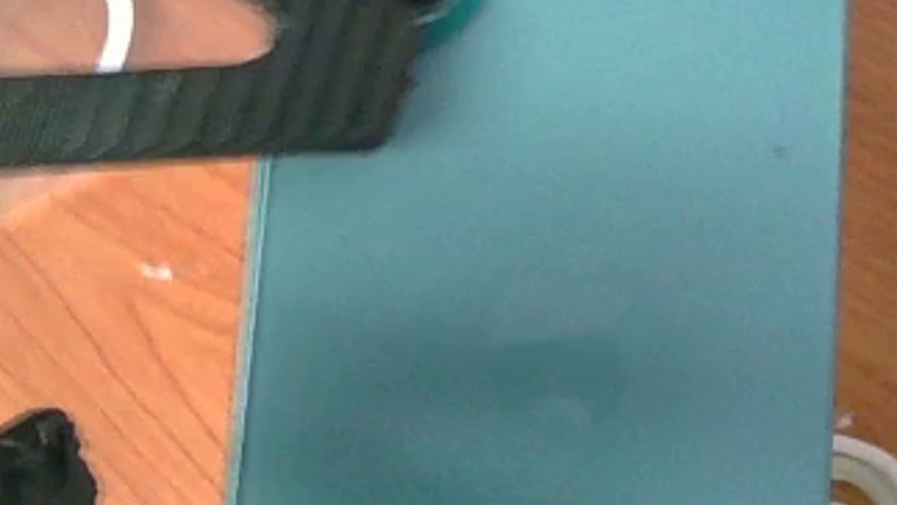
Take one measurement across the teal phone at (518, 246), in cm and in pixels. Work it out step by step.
Actual span ≈ 6.7 cm
Opposite edges: (251, 236), (839, 260)
Span in pixels = sqrt((839 - 251)^2 + (260 - 236)^2) = 588 px
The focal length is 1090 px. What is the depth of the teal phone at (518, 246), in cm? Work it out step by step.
Depth = focal length * actual span / span in pixels = 1090 * 6.7 / 588 = 12.4 cm
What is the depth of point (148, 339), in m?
0.253
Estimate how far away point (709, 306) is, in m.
0.123
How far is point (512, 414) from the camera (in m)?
0.116
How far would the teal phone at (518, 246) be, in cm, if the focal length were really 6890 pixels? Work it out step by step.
Depth = focal length * actual span / span in pixels = 6890 * 6.7 / 588 = 78.5 cm
